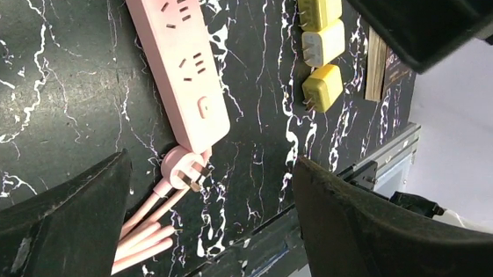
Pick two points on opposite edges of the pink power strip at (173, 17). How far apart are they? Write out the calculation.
Actual size ≈ 4.8 cm
Edges: (137, 31), (200, 8)
Size in pixels = √((200 - 137)² + (31 - 8)²) = 67 px
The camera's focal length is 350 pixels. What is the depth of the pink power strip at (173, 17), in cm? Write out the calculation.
Distance = focal length × actual size / size in pixels = 350 × 4.8 / 67 = 25.1 cm
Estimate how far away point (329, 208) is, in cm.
10.2
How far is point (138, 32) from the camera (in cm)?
24.4
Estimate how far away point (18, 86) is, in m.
0.210
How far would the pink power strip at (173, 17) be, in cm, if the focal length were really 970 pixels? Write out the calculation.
Distance = focal length × actual size / size in pixels = 970 × 4.8 / 67 = 69.5 cm
